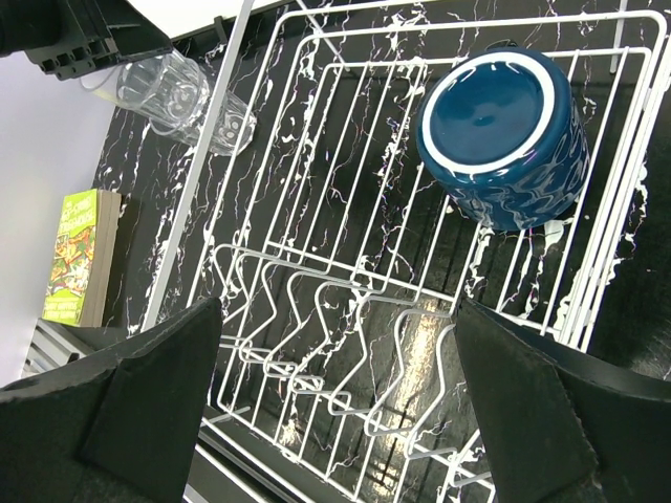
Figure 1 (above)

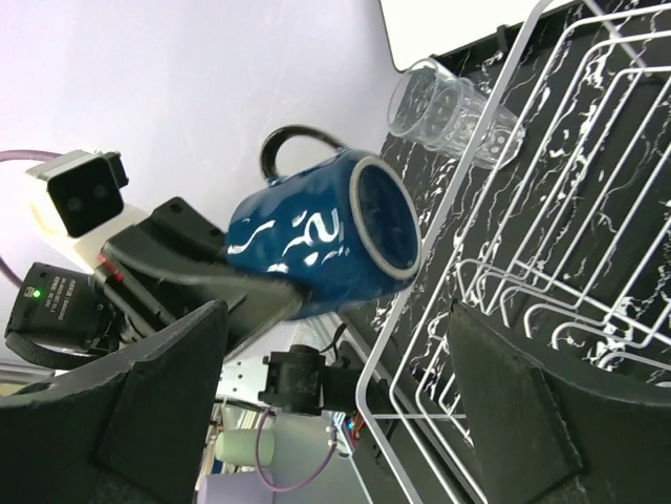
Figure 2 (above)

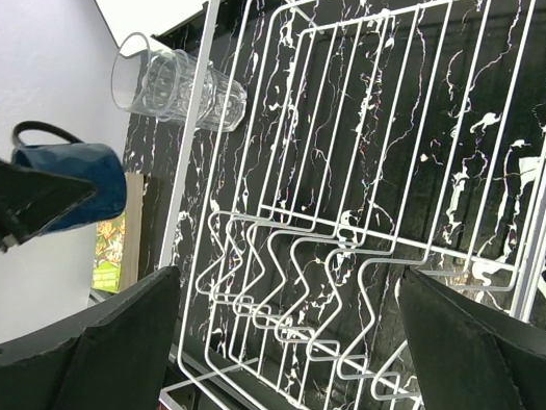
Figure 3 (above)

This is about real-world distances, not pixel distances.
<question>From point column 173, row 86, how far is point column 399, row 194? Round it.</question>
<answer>11 in.</answer>
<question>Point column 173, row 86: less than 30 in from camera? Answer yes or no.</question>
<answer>Yes.</answer>
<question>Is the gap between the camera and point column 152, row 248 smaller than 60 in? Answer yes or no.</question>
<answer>Yes.</answer>
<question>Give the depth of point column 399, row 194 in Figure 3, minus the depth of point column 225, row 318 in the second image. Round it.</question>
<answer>8 in.</answer>
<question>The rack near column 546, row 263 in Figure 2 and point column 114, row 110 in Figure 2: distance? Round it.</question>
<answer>26 in.</answer>
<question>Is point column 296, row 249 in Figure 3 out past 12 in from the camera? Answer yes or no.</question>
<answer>Yes.</answer>
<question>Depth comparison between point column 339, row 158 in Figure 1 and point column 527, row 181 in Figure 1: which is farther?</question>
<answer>Point column 339, row 158 in Figure 1.</answer>
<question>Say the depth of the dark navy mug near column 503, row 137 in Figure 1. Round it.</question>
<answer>8 in.</answer>
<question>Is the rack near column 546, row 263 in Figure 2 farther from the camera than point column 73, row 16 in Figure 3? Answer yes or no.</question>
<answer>No.</answer>
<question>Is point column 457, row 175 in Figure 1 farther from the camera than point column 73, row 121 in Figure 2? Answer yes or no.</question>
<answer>No.</answer>
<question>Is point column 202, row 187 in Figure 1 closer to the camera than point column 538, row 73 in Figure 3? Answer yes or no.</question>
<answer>No.</answer>
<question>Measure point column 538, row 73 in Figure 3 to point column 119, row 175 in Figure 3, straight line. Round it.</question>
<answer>15 in.</answer>
